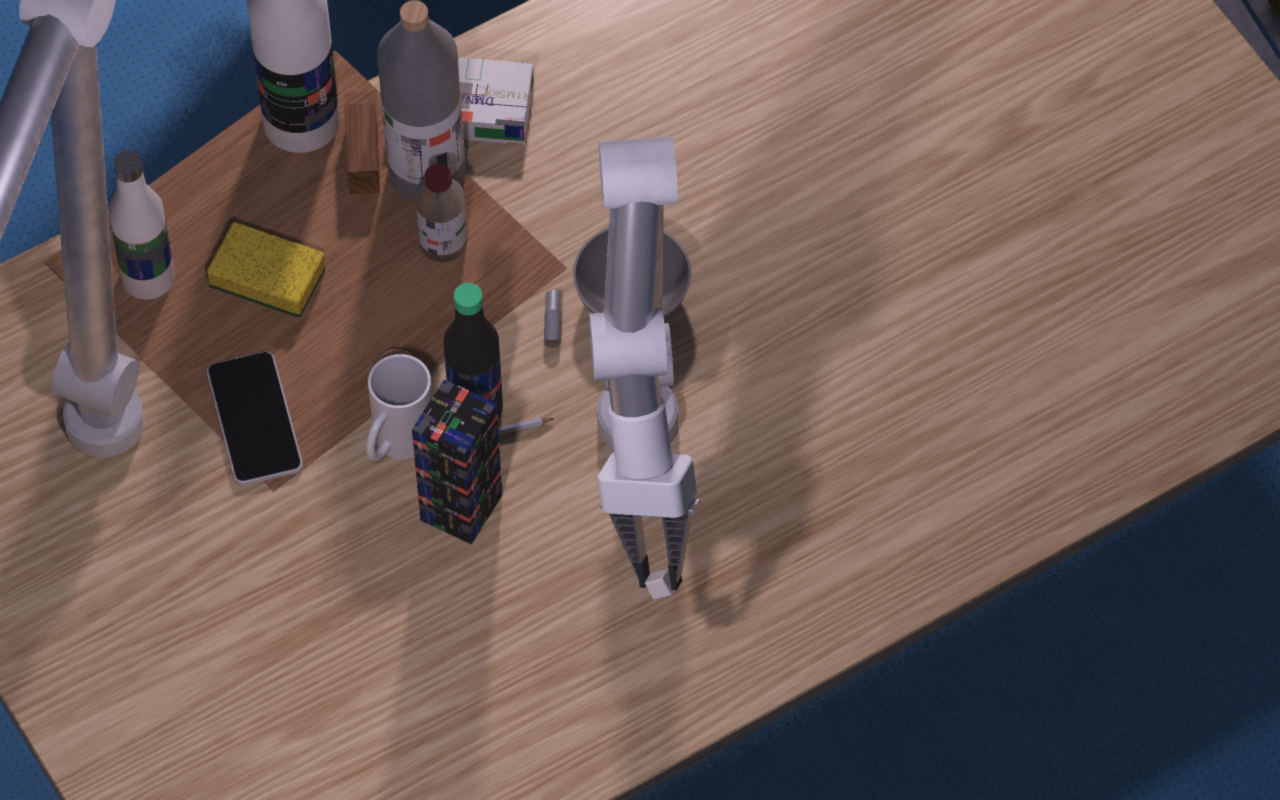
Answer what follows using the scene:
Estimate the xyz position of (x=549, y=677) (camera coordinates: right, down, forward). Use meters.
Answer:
(-0.096, 0.295, 4.974)

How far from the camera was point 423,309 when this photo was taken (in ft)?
17.09

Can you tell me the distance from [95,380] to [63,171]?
13.43 inches

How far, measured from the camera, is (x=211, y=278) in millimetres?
5206

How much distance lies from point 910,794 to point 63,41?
1.71 metres

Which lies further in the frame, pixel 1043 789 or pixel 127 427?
pixel 1043 789

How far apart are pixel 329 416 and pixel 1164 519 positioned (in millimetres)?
1296

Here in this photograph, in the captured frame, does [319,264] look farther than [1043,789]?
No

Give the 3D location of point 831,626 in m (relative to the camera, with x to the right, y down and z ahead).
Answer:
(0.205, 0.242, 5.003)

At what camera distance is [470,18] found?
6346mm

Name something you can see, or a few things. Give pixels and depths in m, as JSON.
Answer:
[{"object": "phone", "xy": [254, 418], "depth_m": 5.128}, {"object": "bottle", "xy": [473, 347], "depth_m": 4.997}]

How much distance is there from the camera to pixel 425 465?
495.6 cm

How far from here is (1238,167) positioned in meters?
5.30

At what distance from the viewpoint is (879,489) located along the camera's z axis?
5089mm

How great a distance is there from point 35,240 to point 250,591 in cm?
127.0

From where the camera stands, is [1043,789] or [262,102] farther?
[1043,789]

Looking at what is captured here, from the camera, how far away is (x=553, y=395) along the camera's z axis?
5.15 m

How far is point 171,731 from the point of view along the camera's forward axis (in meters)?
4.94
